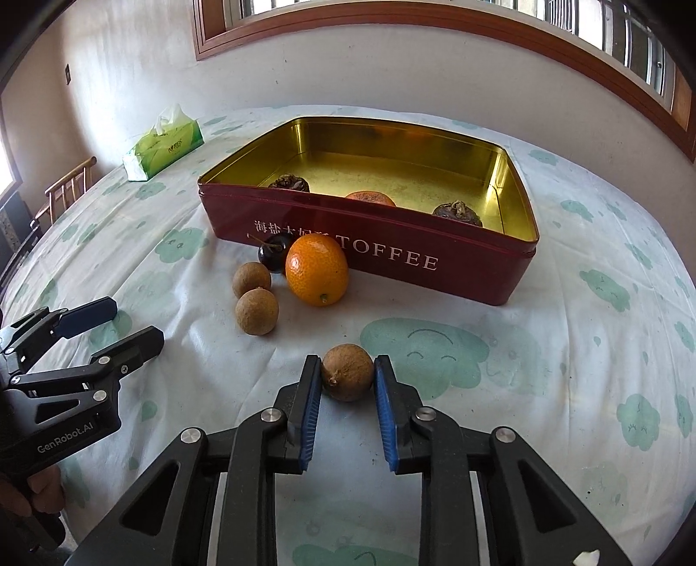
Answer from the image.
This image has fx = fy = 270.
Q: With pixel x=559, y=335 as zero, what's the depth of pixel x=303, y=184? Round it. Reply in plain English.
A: By about 7cm.
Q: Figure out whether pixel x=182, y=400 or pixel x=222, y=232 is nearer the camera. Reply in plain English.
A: Pixel x=182, y=400, I think.
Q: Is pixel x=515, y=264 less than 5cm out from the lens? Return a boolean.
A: false
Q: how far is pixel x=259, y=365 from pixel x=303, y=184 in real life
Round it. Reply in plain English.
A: My estimate is 15cm.
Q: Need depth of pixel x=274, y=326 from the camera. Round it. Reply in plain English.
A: Pixel x=274, y=326 sits about 15cm away.
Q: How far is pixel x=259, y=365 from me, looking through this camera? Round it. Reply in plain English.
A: The depth is 13cm.
